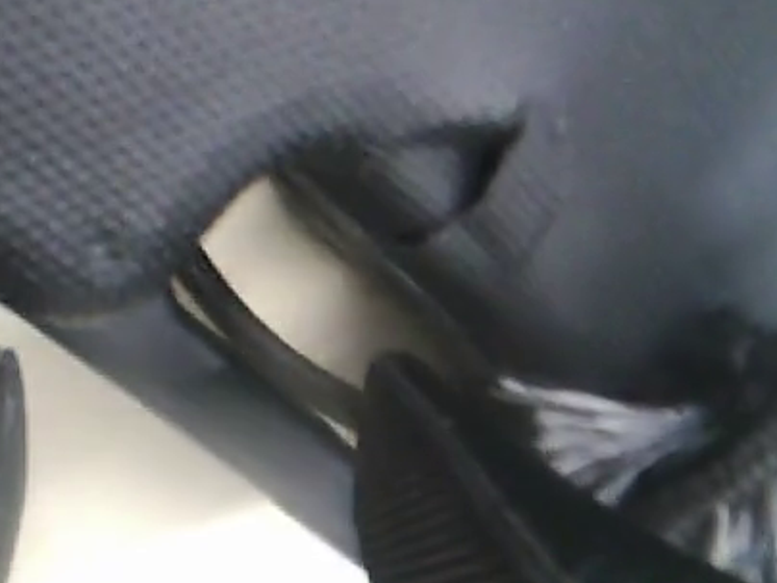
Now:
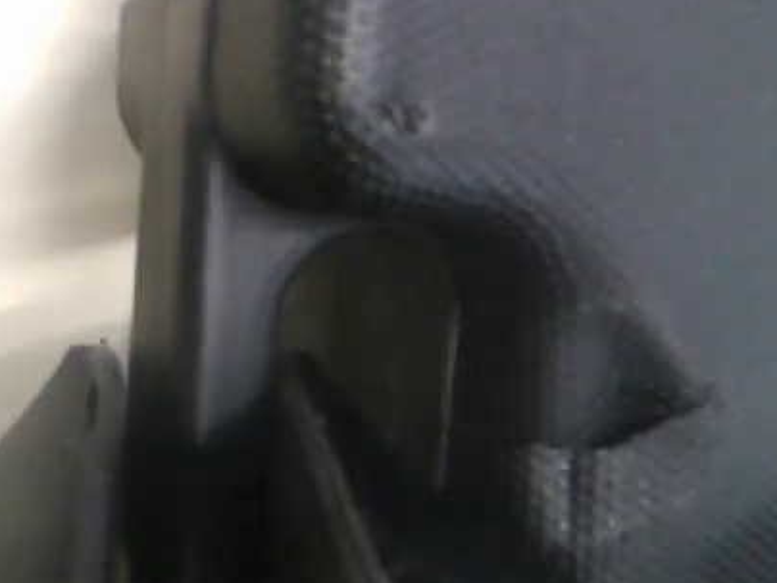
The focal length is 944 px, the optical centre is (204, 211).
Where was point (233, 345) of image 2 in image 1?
moved
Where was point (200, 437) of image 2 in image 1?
on the gripper
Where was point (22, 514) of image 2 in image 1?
on the gripper
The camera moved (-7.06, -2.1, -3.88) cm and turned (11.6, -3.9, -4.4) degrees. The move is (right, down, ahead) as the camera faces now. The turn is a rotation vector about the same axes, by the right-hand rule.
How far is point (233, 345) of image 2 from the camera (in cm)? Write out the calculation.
In image 1: it moved, so can't triangulate
Estimated depth: about 9.9 cm
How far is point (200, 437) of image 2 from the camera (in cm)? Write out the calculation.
In image 1: it moves with the camera, so can't triangulate
Estimated depth: about 9.8 cm
